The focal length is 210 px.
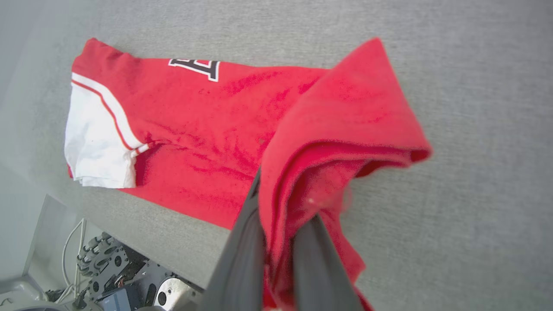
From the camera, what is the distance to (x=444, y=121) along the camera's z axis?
13.7 cm

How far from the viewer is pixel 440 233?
13.2 centimetres

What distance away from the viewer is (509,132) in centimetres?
12.5

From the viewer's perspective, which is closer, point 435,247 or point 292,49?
point 435,247

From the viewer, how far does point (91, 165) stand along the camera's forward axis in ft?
0.76

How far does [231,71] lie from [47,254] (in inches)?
57.68

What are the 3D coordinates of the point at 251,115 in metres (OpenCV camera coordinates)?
(-0.019, -0.030, 0.171)

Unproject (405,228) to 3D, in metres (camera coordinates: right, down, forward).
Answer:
(0.088, 0.051, 0.139)

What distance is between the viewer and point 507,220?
0.395 feet

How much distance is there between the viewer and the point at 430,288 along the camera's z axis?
13.1 cm

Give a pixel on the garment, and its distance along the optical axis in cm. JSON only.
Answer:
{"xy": [207, 120], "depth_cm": 18.9}

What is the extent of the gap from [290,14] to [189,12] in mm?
125

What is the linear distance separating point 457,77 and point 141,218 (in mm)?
311

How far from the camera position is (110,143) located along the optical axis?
214 millimetres

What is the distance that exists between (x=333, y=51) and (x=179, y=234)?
0.718 ft

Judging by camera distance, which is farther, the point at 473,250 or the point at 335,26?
the point at 335,26

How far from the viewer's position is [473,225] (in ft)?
0.41

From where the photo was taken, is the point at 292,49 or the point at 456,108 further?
the point at 292,49
